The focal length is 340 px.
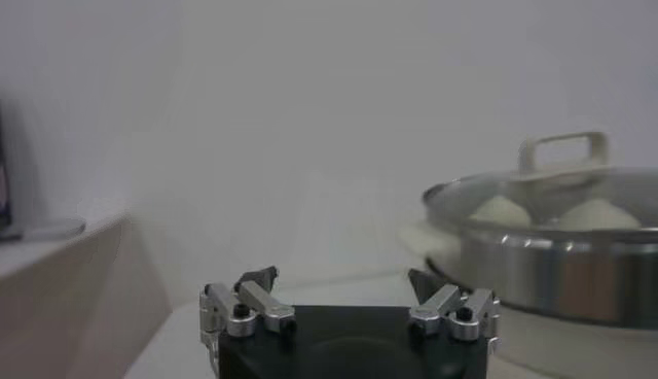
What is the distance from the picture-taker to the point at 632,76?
664 mm

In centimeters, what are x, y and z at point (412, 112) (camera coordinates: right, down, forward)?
(16.2, -15.9, 65.7)

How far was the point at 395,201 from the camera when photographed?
67.8 centimetres

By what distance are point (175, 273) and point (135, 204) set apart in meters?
0.16

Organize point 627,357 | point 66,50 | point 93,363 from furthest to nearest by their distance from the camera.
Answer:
point 93,363 → point 66,50 → point 627,357

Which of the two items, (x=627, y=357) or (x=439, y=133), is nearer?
(x=627, y=357)

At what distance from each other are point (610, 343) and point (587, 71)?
2.038 ft

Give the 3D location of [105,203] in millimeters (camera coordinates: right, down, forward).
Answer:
(-436, 16, 656)

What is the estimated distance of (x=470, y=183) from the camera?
0.46 m

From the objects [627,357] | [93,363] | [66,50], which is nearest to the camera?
[627,357]

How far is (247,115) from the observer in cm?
64.5

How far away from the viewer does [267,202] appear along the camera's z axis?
668 millimetres

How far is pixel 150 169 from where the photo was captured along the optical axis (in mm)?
652

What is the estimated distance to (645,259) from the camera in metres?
0.23

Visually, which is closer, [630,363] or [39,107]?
[630,363]

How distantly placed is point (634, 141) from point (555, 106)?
18.6 cm

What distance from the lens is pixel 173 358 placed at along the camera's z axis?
1.725 ft

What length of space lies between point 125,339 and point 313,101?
617 millimetres

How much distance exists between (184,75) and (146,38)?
0.09 meters

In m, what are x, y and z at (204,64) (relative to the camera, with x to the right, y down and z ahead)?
(-0.233, -0.243, 0.630)

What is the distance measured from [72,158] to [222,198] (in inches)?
11.58

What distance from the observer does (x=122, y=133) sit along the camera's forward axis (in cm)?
64.1
